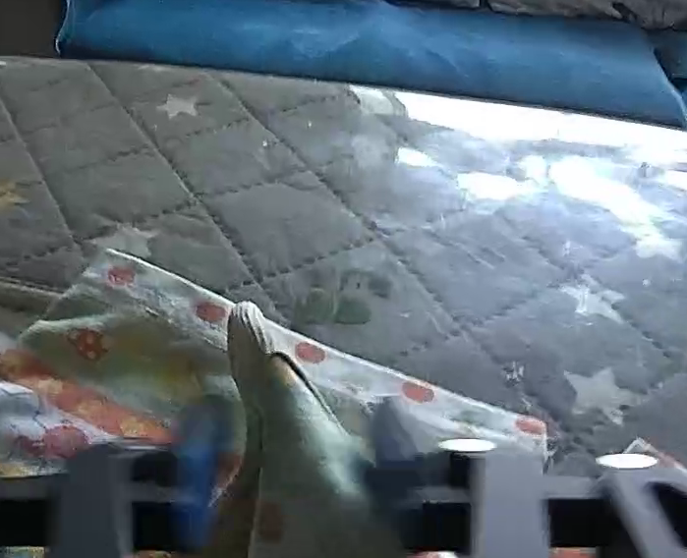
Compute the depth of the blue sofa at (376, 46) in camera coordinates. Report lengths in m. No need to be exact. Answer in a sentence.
From the lens, the blue sofa at (376, 46) is about 1.23 m away.
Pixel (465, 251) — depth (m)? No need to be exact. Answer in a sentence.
Along the camera's viewing axis, pixel (465, 251) is 0.28 m out.
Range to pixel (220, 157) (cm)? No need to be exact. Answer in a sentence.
Seen from the camera, pixel (220, 157) lies at a depth of 33 cm.
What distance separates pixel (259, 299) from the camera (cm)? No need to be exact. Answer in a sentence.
Pixel (259, 299) has a depth from the camera of 26 cm.
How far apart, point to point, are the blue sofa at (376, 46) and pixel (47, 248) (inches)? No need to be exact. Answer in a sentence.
Pixel (47, 248) lies at a distance from the blue sofa at (376, 46) of about 41 in.
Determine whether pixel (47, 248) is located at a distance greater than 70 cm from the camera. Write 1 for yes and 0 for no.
0
